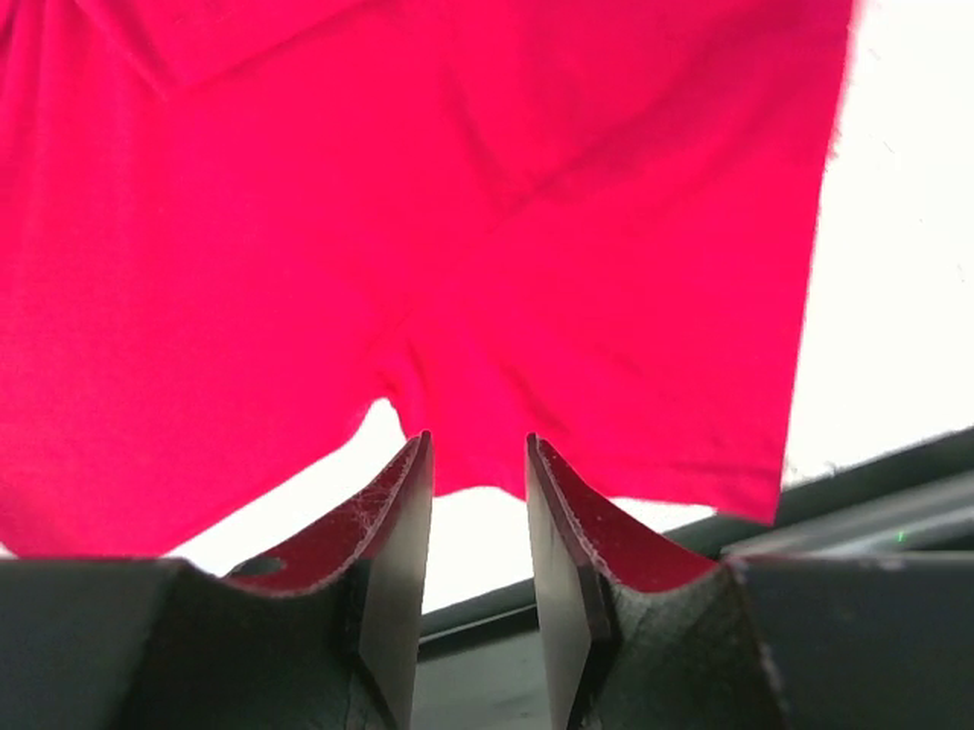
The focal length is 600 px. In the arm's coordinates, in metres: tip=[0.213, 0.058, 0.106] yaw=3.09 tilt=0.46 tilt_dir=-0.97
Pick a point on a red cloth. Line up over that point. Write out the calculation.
Red cloth: at (512, 219)
Where the gripper would land: (550, 303)
Gap right in the picture ≈ -0.016 m
Gap up in the picture ≈ 0.032 m
Picture right, in the arm's axes = (cos(yaw), sin(yaw)) = (cos(3.09), sin(3.09)) = (-0.999, 0.052)
Picture up, in the arm's axes = (-sin(yaw), cos(yaw)) = (-0.052, -0.999)
Move = gap right · picture right + gap up · picture up = -0.016 · (-0.999, 0.052) + 0.032 · (-0.052, -0.999) = (0.014, -0.033) m
Target = tip + move = (0.213, 0.058) + (0.014, -0.033) = (0.227, 0.025) m
Distance to move = √(0.014² + (-0.033)²) = 0.036 m
Lined up already (within 0.02 m)? 0.036 ≥ 0.02, so no
